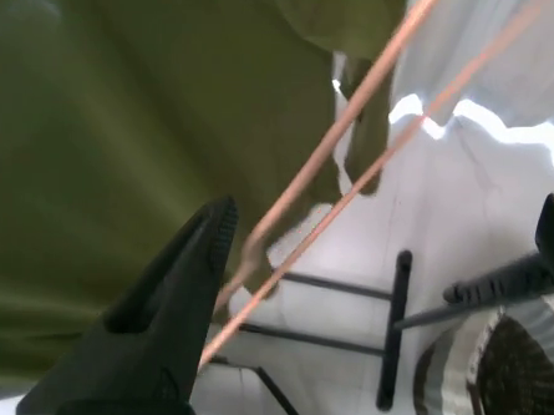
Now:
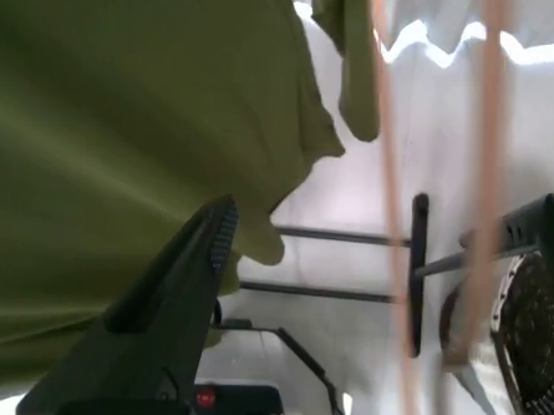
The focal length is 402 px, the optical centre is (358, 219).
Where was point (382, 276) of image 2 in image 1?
[361, 326]
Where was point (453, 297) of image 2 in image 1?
[429, 353]
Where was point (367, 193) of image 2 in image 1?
[355, 245]
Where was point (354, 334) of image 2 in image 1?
[328, 383]
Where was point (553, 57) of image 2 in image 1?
[532, 139]
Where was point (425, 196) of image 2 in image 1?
[409, 252]
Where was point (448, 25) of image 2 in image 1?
[443, 101]
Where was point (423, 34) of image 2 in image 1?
[419, 107]
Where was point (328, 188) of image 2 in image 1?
[317, 237]
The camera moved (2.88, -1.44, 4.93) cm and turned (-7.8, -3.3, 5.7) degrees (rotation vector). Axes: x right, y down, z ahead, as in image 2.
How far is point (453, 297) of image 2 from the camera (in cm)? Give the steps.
Match in image 1: (429, 353)
Lens distortion: small
With the camera's turn undone = (429, 353) rotated by (7.8, 3.3, -5.7) degrees = (460, 287)
Disparity in y = 287 - 297 = -10 px
Pixels from centre = 287 - 219 = 68 px
Depth = (focal length * move down - pixels from centre * move ahead) / disparity = (402 * (-1.44) - 68 * 4.93) / (-10) = (-578.88 - 335.24) / (-10) = -914.12 / (-10) = 91.4 cm
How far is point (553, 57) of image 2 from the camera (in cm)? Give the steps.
Match in image 1: (532, 139)
Lens distortion: small
With the camera's turn undone = (532, 139) rotated by (7.8, 3.3, -5.7) degrees = (556, 58)
Disparity in x = 556 - 553 = 3 px, too small to triangulate
Estimated depth ≈ 115.7 cm
